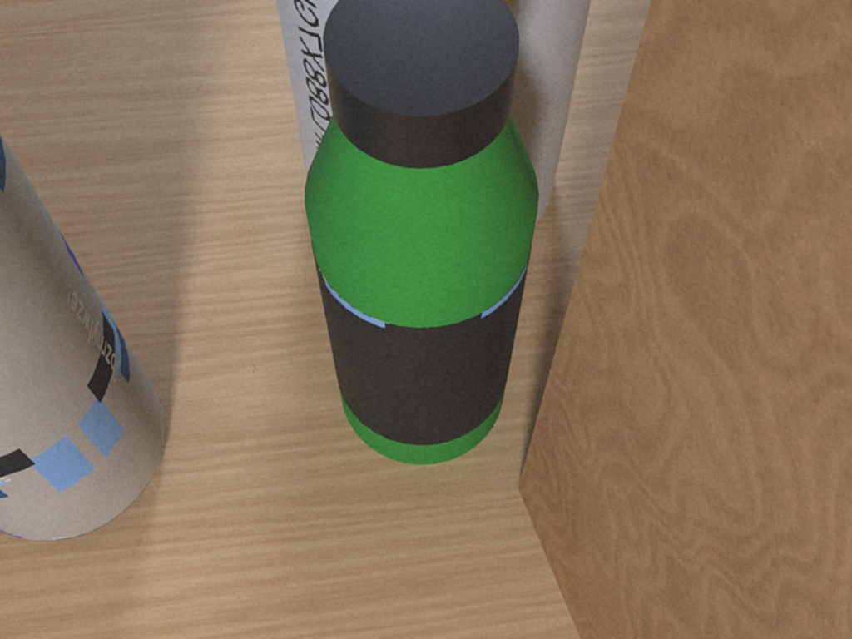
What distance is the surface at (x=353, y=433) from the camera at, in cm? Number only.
26.8
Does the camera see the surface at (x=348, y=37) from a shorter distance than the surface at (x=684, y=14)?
Nope.
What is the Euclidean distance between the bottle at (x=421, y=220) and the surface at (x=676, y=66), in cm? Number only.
6.8
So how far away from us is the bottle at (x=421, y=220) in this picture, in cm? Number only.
16.8
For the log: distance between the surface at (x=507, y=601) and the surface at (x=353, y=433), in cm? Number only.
5.9
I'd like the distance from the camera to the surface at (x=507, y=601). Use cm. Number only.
24.8
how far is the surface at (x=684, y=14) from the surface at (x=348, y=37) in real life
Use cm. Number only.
6.5
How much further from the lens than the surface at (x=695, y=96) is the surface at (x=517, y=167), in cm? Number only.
7.1
